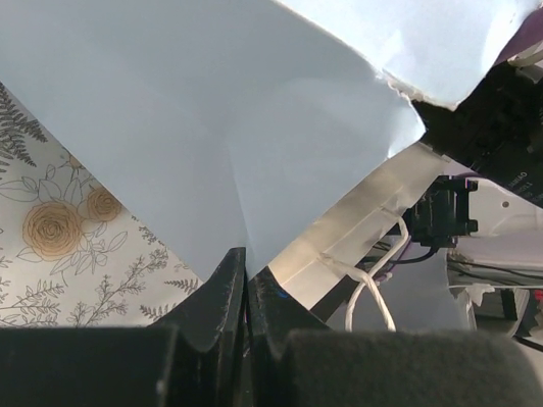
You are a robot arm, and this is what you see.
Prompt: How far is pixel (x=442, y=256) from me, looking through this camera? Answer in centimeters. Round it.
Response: 80

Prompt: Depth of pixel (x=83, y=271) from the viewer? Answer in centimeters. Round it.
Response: 28

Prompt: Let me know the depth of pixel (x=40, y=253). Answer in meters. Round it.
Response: 0.26

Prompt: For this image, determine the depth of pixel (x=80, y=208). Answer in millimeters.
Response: 283

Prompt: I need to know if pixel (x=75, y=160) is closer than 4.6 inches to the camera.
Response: no

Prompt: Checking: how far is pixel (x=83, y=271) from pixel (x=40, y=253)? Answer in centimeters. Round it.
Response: 3

